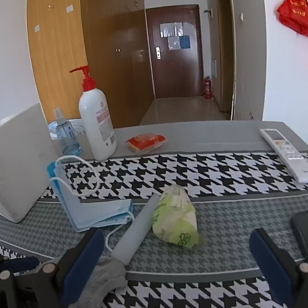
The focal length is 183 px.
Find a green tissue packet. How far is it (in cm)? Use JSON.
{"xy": [176, 218], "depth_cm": 19.0}
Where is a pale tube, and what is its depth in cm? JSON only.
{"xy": [138, 230], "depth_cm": 20.6}
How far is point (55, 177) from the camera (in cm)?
17.2
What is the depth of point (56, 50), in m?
0.942
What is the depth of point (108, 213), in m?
0.219
